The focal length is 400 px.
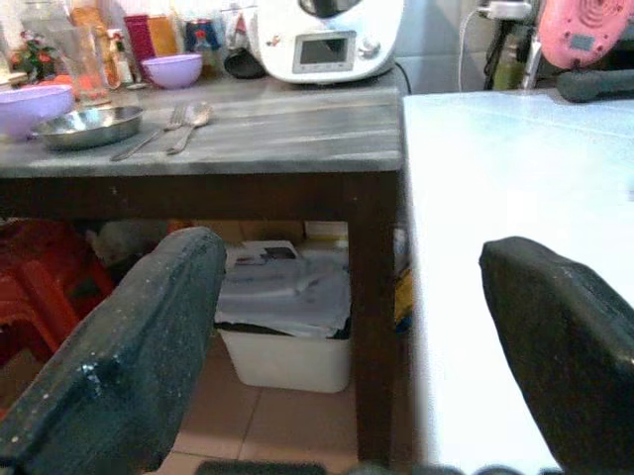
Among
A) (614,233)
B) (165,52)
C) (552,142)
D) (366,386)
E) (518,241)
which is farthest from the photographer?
(165,52)

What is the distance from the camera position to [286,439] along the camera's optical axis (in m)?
0.923

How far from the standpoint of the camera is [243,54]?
97.7cm

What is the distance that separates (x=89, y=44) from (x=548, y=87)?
0.841 m

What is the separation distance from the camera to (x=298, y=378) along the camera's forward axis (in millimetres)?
1025

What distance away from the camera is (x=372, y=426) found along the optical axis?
730 mm

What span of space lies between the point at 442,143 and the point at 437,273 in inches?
10.29

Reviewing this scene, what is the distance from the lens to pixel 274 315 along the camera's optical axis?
91.6 centimetres

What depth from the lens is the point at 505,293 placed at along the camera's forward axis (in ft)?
0.298

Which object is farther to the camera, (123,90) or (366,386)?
(123,90)

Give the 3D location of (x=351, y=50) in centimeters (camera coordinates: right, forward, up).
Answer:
(6.4, 76.2, 34.6)

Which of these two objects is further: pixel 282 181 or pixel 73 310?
pixel 73 310

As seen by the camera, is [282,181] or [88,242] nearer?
[282,181]

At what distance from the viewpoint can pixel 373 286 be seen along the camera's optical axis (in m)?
0.558

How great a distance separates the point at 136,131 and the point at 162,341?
2.002 ft

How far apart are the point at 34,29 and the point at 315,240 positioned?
3.066 feet

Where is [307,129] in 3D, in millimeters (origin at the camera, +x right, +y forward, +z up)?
(-13, 548, 142)

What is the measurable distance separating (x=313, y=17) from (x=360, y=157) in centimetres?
50.4

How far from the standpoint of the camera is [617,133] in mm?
448

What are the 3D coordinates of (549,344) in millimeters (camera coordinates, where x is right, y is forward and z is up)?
(43, 74, -21)

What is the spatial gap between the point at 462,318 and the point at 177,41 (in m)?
1.087

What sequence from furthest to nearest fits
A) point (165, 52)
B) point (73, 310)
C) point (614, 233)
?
point (165, 52), point (73, 310), point (614, 233)

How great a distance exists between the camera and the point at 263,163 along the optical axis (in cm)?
45.9
